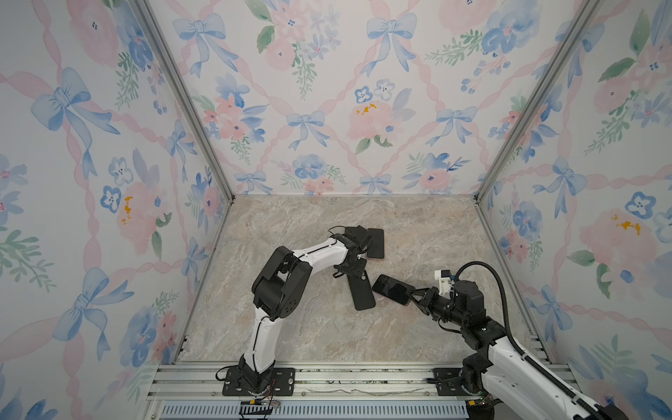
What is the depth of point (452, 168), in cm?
115.3
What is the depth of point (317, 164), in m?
1.137
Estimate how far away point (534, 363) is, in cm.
52.6
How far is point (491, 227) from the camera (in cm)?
118.9
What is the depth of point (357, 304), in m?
0.899
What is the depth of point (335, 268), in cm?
63.9
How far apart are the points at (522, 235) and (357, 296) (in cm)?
67.0
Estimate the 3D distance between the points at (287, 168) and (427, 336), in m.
0.851
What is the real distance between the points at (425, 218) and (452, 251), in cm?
18.6
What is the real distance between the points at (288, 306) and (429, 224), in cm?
80.3
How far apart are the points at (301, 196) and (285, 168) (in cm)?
15.3
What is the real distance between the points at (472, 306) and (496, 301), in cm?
37.5
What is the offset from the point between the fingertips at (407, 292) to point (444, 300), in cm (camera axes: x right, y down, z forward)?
7.9, -0.3, -10.0
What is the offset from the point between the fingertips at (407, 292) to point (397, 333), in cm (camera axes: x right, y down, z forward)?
-2.7, 13.8, 2.2
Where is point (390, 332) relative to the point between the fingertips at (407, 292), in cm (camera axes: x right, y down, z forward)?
-4.9, 13.8, 2.4
